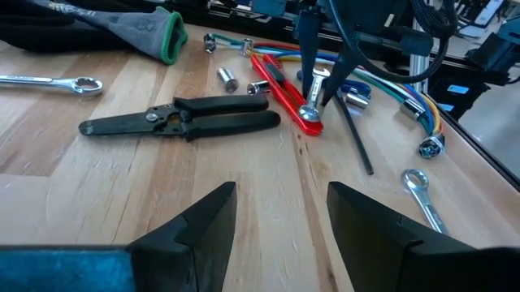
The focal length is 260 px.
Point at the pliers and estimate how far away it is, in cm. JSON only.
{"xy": [181, 118], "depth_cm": 22.0}
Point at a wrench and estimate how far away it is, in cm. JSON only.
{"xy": [309, 113], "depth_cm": 26.0}
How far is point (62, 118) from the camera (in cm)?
20.1
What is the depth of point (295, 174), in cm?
21.1
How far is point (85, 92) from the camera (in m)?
0.222
